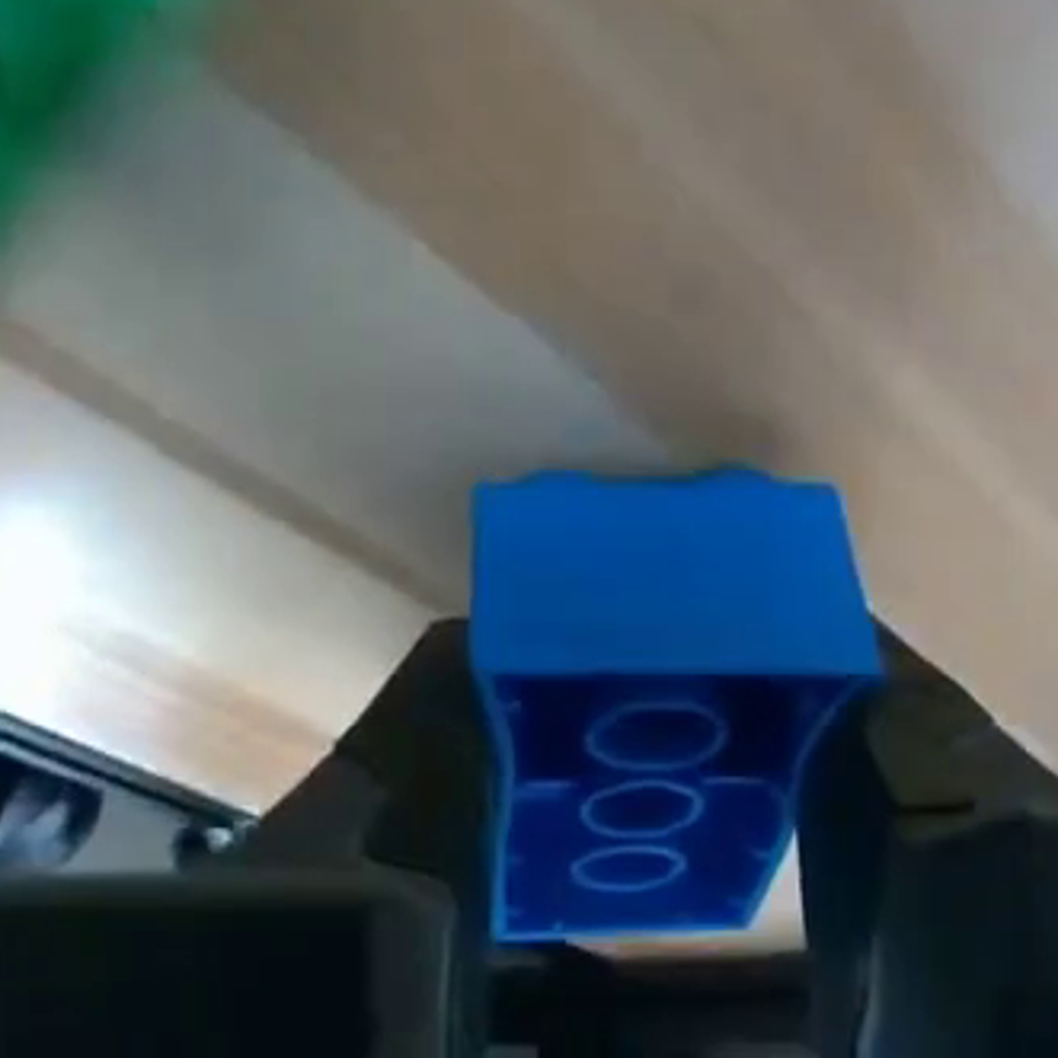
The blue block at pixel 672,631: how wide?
About 3.0 cm.
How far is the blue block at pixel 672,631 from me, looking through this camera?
About 8.4 cm.
